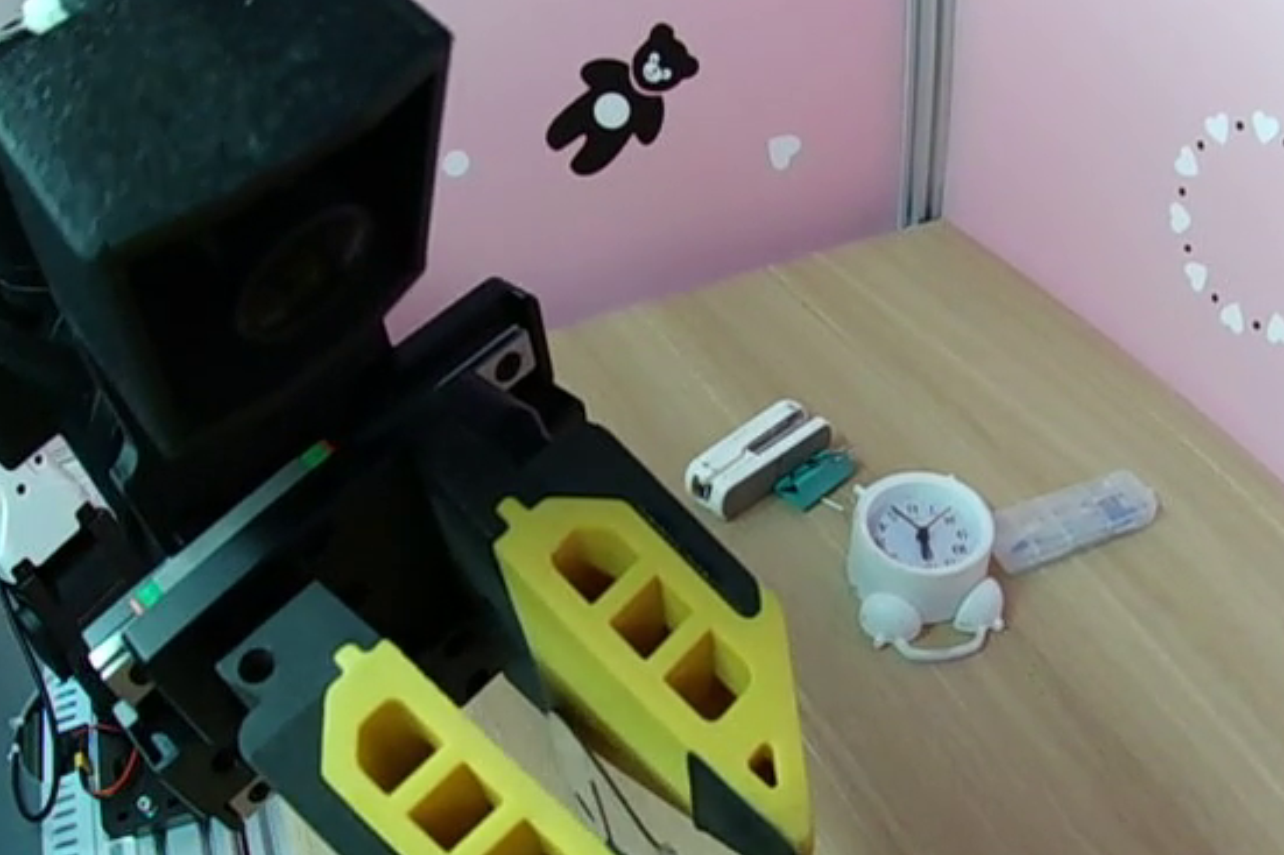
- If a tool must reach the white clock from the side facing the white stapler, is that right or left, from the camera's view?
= left
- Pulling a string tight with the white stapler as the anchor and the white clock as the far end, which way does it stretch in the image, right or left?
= right
